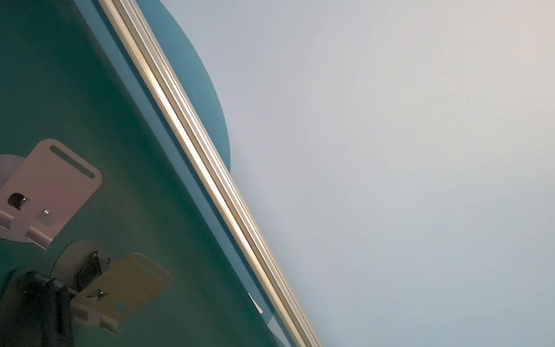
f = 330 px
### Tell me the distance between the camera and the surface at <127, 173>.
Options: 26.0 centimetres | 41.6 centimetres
41.6 centimetres

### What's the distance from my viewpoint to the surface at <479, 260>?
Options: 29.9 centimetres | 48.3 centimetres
48.3 centimetres

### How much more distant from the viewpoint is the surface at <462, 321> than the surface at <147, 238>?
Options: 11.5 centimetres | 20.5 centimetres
11.5 centimetres

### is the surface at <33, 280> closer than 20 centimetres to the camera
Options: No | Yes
No

